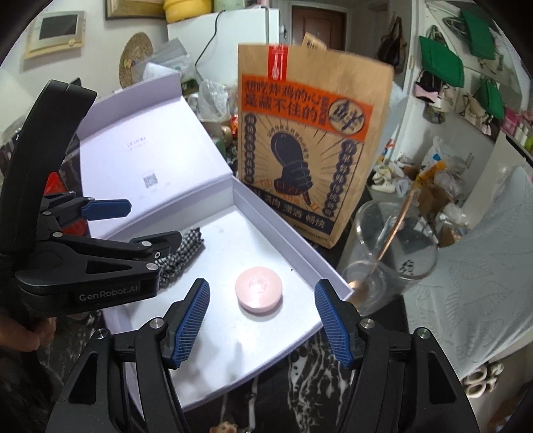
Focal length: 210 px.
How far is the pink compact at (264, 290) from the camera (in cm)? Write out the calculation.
True size ~ 4.9 cm
Endpoints: (235, 290), (282, 290)
Size in pixels = 282 - 235 = 47 px
Distance from the camera = focal length * true size / size in pixels = 210 * 4.9 / 47 = 21.9 cm
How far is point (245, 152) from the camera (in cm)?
24.3
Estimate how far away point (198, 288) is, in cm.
10.1
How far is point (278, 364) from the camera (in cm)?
17.5
